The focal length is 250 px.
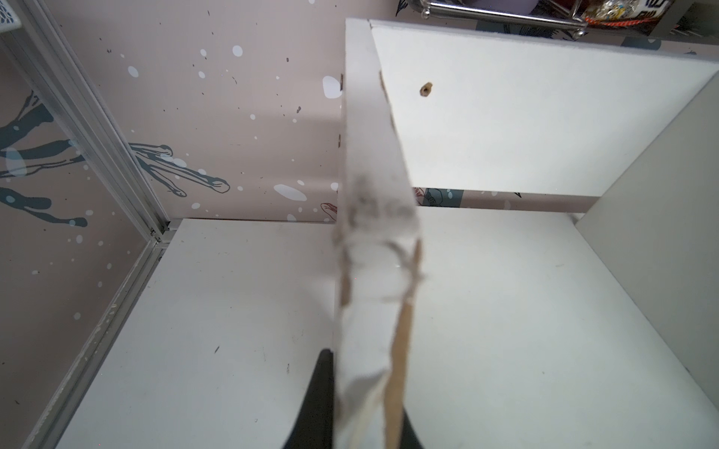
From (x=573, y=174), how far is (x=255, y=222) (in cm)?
48.3

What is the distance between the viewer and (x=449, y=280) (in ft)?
0.513

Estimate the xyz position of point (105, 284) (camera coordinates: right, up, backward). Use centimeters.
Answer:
(-41.0, -9.9, -41.3)

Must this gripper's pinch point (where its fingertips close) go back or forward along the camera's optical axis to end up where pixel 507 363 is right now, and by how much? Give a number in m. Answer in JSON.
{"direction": "forward", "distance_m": 0.033}

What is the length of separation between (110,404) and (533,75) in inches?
19.61

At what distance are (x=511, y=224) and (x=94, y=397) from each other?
0.487 metres

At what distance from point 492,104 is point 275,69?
33.2 cm

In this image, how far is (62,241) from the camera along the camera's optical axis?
348mm

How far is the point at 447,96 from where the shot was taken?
124 mm

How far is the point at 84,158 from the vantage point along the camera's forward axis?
1.224 ft

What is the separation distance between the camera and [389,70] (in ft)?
0.378

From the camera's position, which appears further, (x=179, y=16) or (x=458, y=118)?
(x=179, y=16)

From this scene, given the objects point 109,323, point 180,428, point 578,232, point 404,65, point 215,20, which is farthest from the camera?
point 109,323

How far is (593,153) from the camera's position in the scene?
0.152 metres

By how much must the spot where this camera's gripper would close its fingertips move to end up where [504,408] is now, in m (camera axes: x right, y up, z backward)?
(0.069, -0.031, -0.021)

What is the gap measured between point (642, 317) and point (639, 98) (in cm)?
11.6

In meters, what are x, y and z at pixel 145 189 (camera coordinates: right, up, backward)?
(-0.384, 0.051, -0.461)

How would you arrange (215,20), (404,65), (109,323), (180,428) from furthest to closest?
(109,323) > (215,20) > (180,428) > (404,65)

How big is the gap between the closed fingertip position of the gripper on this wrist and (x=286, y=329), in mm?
313

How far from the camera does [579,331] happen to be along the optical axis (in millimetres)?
140

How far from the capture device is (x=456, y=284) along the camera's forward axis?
0.155 meters

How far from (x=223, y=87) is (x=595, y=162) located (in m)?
0.430

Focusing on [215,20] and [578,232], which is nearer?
[578,232]

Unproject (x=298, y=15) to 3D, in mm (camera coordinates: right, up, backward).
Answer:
(-73, 245, -323)

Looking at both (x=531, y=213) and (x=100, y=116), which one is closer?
(x=531, y=213)

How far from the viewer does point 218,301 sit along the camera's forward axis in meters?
0.393

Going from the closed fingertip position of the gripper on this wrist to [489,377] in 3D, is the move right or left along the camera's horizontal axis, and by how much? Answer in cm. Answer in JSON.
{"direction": "right", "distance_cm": 6.6}
